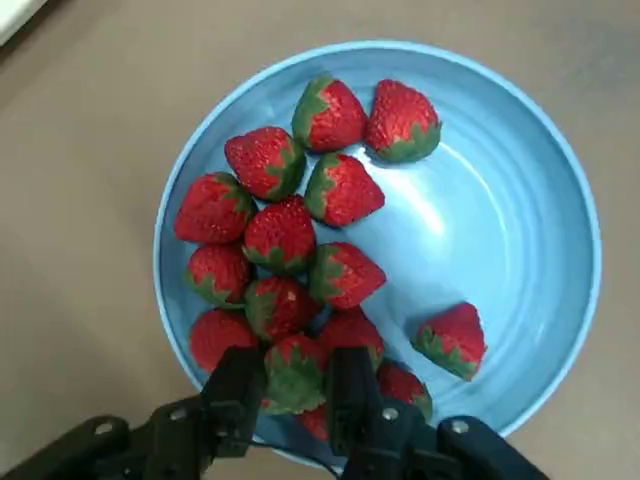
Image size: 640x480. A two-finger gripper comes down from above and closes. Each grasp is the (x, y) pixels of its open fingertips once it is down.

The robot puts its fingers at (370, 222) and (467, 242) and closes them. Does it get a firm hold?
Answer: No

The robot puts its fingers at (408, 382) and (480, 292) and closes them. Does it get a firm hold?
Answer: No

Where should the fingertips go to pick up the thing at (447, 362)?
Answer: [[404, 299], [489, 369]]

